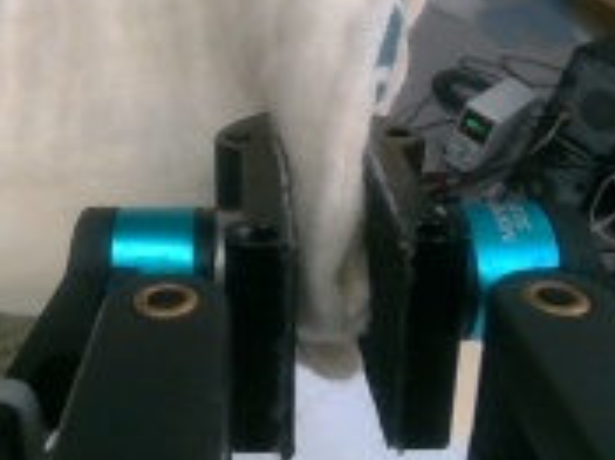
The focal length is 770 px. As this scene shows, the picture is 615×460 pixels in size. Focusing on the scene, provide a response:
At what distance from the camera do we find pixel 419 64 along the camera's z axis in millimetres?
2075

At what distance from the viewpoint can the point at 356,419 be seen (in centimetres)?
37.2

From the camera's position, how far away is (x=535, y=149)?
1591mm

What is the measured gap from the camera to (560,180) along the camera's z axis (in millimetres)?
1592

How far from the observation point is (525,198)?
1.651 m

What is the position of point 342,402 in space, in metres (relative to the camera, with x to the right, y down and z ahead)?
(0.015, 0.081, 0.378)

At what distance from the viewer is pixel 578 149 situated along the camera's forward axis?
5.043 feet

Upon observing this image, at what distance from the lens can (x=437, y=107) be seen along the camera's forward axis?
75.44 inches

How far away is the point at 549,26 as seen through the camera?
2.445m

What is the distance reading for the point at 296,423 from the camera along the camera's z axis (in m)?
0.364
